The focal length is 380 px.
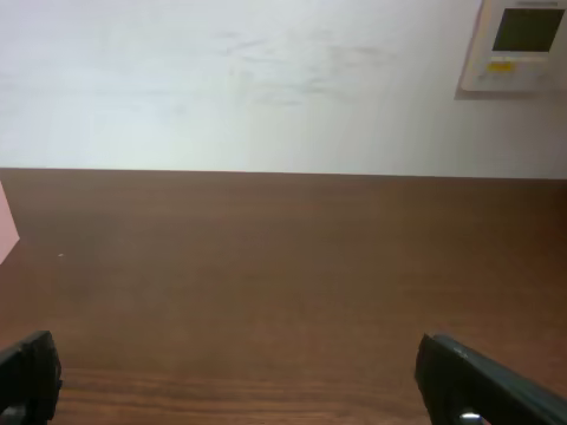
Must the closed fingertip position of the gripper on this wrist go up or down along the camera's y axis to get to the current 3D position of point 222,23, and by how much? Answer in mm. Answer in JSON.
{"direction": "up", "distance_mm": 297}

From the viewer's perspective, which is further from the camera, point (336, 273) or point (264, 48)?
point (264, 48)

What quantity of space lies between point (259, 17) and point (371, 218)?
31.4 cm

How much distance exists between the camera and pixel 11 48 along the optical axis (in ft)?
1.658

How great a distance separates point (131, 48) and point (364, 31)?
329 millimetres

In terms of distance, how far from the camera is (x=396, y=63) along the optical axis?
572mm

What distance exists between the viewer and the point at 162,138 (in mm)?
592

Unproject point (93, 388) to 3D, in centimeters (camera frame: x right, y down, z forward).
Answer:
(-13.7, 12.8, 26.4)

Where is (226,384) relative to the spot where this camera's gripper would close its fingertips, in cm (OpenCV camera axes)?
(-3.2, 9.3, 18.6)

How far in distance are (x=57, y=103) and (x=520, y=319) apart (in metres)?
0.645

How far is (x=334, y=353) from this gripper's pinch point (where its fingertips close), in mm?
242

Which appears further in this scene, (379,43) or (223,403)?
(379,43)

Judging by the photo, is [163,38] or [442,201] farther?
[442,201]

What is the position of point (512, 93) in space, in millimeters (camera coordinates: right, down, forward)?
(341, -178, 610)

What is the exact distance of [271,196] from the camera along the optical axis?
1.828 ft

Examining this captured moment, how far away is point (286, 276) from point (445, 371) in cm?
31.4

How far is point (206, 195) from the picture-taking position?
0.545m

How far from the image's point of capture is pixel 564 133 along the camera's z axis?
65.2 centimetres

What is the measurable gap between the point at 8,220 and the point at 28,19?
297 mm

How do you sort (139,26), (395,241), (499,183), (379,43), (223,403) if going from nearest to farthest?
(223,403) < (395,241) < (139,26) < (379,43) < (499,183)

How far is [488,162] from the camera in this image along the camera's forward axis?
26.18 inches

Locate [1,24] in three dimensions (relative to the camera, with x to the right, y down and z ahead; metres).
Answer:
(-0.392, -0.263, 0.489)

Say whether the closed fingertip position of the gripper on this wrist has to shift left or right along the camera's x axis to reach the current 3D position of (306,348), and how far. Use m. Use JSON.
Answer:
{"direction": "right", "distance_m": 0.029}

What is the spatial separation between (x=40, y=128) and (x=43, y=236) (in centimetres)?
23.9

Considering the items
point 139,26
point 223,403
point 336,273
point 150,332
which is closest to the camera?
point 223,403

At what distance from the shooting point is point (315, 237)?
1.541 feet

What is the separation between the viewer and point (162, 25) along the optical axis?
513mm
